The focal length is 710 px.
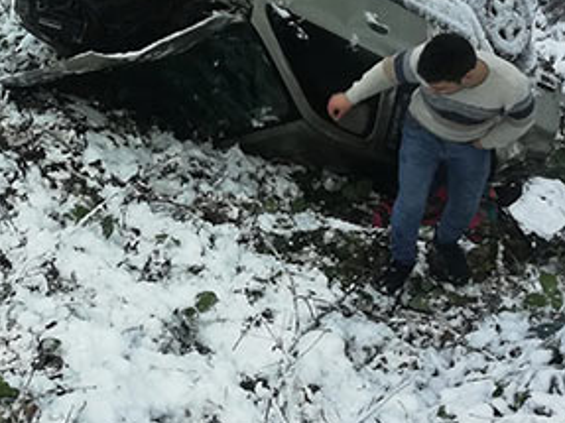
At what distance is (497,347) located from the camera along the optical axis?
144 inches

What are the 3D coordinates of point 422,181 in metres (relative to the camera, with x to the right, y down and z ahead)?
(0.72, -0.17, 4.07)

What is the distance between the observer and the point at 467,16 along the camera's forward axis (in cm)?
497

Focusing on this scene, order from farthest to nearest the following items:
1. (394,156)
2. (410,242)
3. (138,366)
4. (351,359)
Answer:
1. (394,156)
2. (410,242)
3. (351,359)
4. (138,366)

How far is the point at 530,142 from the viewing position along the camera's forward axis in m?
5.29

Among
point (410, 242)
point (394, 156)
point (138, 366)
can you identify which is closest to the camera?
point (138, 366)

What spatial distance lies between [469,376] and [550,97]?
2.74 meters

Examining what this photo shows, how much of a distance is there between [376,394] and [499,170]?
2.36 meters

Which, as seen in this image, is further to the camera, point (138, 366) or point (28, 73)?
point (28, 73)

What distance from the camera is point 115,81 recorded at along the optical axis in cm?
461

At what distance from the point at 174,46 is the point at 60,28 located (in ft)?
3.97

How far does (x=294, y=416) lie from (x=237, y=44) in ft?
6.94

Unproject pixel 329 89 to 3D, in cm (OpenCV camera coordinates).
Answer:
(26, -74, 438)

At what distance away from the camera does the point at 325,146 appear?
4716mm

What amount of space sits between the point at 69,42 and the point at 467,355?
309cm

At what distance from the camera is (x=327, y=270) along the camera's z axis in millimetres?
4090

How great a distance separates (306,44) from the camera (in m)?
4.16

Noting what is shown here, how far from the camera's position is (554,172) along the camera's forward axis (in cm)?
631

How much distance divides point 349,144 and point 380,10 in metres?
0.84

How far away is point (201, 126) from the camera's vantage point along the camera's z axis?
4.70 metres

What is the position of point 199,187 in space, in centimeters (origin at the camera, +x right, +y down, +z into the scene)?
(-52, -15, 436)

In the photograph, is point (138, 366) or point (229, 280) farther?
point (229, 280)

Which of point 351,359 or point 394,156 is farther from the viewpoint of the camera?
point 394,156
